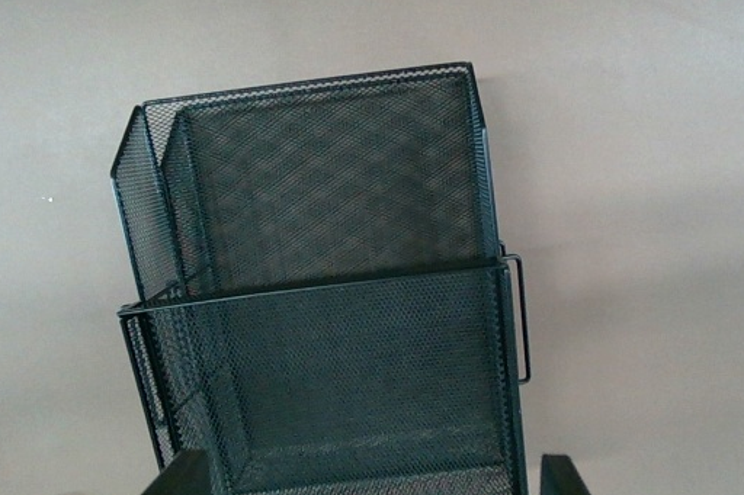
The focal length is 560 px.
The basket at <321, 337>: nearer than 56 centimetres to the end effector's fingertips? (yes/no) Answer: yes
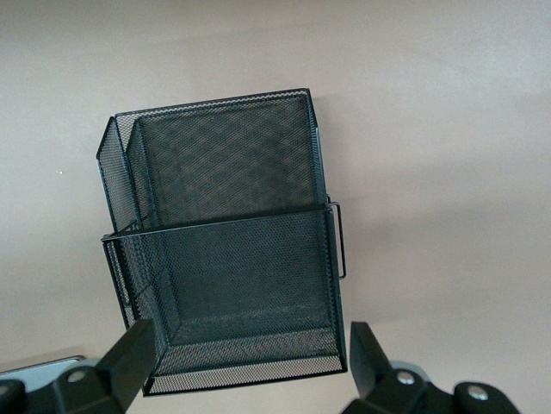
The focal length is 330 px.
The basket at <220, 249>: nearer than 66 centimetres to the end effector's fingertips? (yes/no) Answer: yes
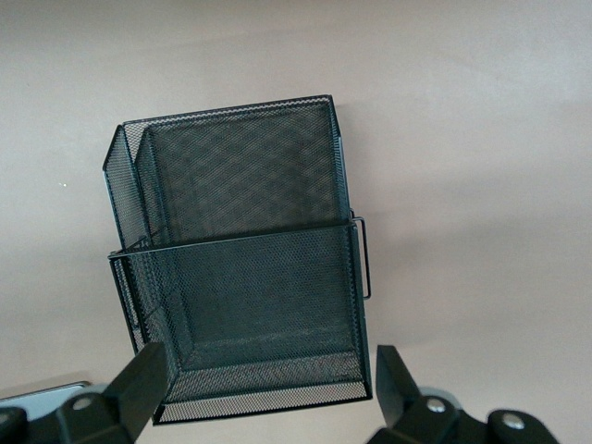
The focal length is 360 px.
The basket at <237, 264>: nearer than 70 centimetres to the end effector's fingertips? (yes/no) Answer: yes
